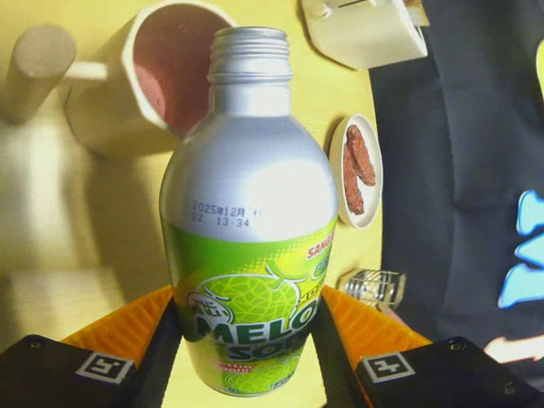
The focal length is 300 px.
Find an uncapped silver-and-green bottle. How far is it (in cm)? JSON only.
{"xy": [247, 216], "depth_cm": 8.0}
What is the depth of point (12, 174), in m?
0.165
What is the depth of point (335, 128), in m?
0.481
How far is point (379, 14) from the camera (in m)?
0.367
